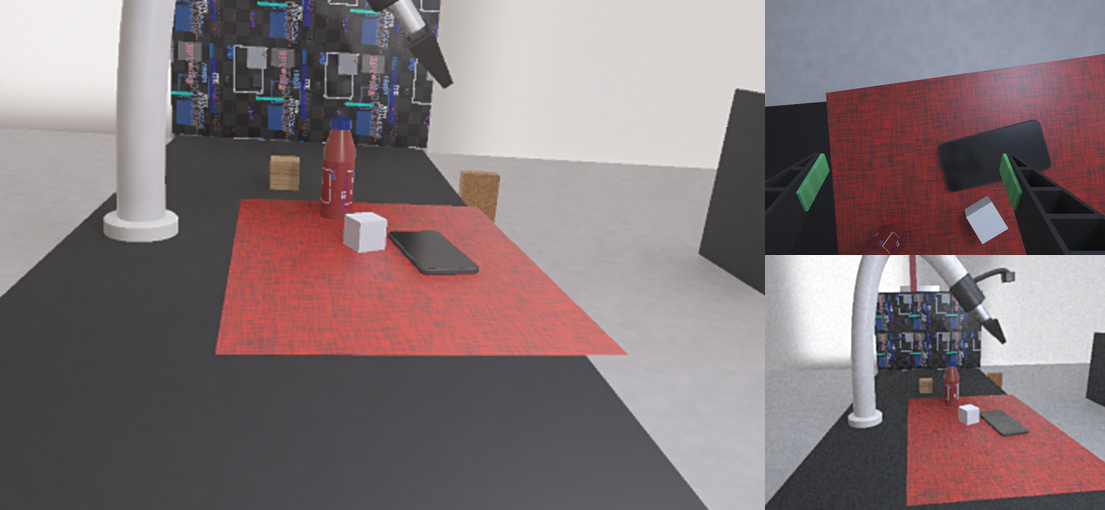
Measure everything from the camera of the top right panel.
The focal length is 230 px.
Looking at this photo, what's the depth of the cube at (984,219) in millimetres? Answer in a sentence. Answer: Measured from the camera, the cube at (984,219) is 304 mm away.
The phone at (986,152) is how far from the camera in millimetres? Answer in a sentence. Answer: Along the camera's viewing axis, the phone at (986,152) is 342 mm out.
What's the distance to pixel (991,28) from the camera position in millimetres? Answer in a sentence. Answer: Pixel (991,28) is at a depth of 1053 mm.
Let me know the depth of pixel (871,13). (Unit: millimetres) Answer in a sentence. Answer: Along the camera's viewing axis, pixel (871,13) is 1104 mm out.
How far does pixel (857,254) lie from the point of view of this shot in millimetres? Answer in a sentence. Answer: Along the camera's viewing axis, pixel (857,254) is 261 mm out.
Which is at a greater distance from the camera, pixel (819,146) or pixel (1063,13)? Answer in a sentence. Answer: Of pixel (819,146) and pixel (1063,13), the one farther from the camera is pixel (1063,13).
